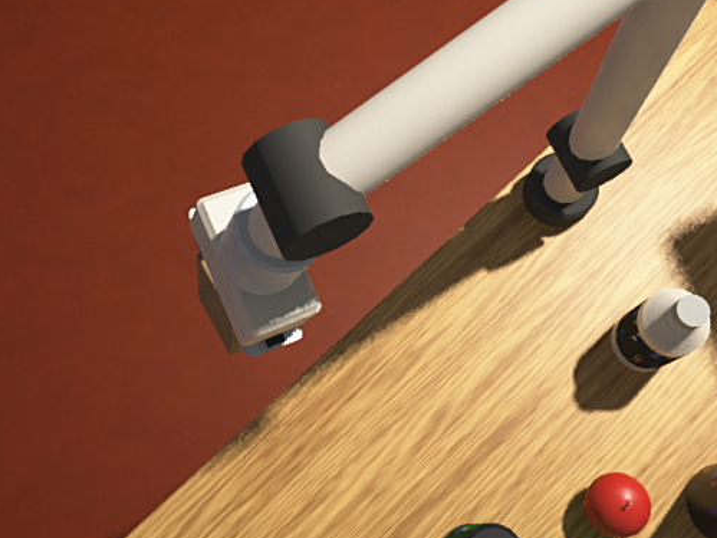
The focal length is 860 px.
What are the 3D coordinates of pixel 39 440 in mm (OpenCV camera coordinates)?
(-620, 334, 1671)

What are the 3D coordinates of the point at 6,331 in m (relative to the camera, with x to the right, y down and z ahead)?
(-0.710, 0.126, 1.729)

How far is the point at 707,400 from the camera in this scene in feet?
2.956

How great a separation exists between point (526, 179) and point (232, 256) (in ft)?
1.473

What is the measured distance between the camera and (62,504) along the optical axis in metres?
1.639

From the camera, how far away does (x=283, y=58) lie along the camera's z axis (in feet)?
6.331

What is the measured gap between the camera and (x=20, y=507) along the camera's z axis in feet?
5.362

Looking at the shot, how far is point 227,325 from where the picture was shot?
2.495 ft

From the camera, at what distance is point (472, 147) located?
1.883 meters

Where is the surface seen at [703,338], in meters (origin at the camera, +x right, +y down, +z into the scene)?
(0.323, 0.065, 0.818)

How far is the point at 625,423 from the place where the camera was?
0.891 meters

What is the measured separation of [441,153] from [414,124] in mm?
1410

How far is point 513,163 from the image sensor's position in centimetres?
187.6

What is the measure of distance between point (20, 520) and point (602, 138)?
135.1 centimetres

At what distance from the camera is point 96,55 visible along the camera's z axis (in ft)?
6.283
